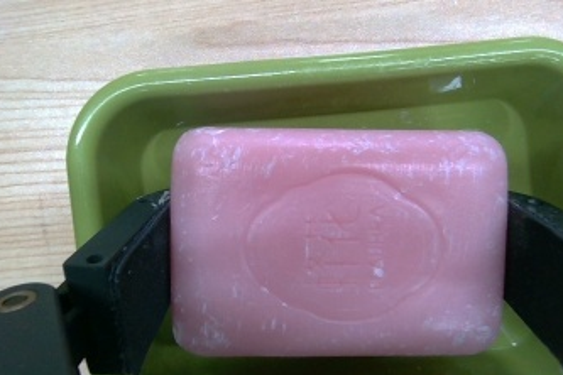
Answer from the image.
**Would the green soap dish located at <562, 108> be left of centre in a horizontally flipped copy of this image?**
Yes

**To centre the green soap dish located at <562, 108> in the next shot, should the wrist yaw left or right?**
Right

